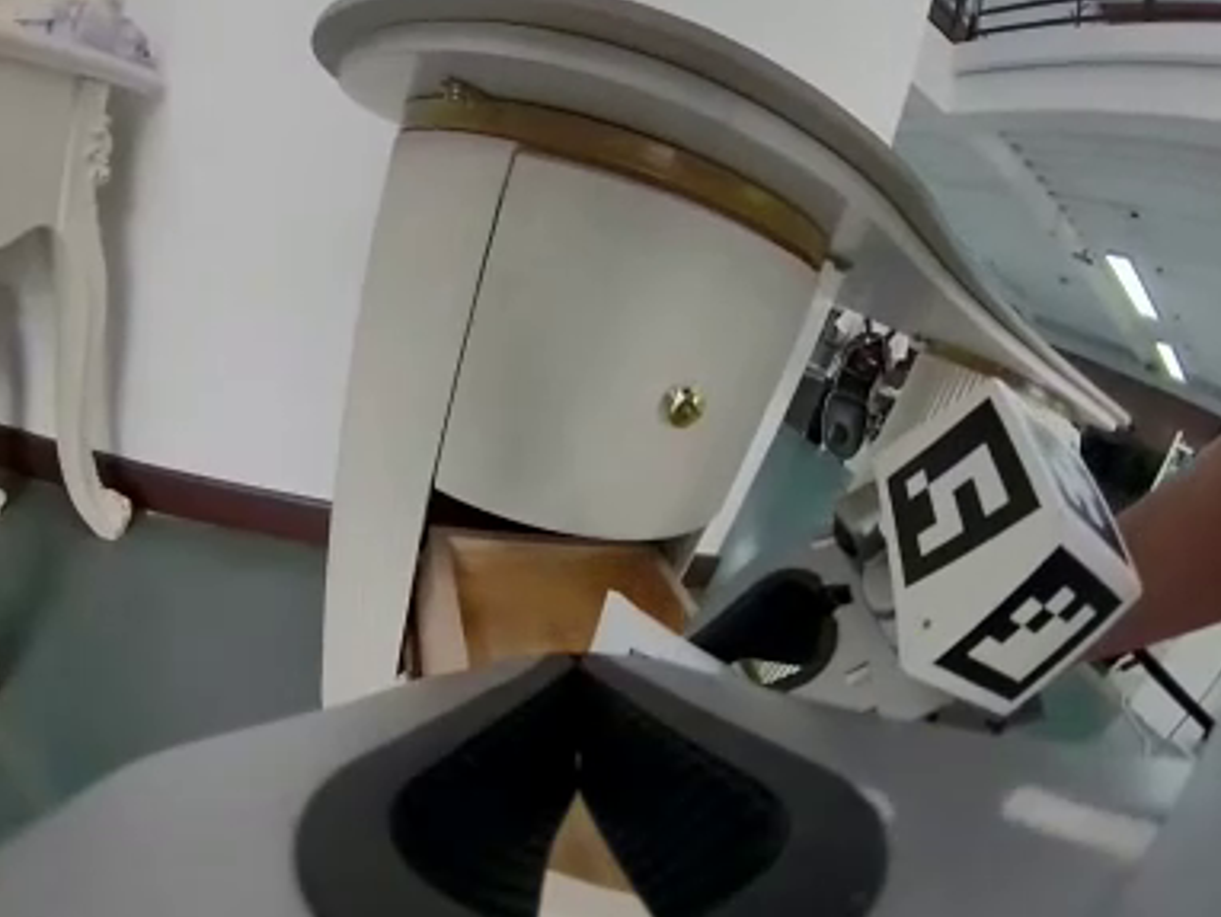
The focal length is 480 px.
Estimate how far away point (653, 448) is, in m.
0.303
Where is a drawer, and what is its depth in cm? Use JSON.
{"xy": [615, 298], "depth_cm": 26.5}
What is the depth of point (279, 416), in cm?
75.8
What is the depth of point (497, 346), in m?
0.282
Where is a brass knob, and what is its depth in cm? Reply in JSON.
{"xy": [685, 400], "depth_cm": 28.7}
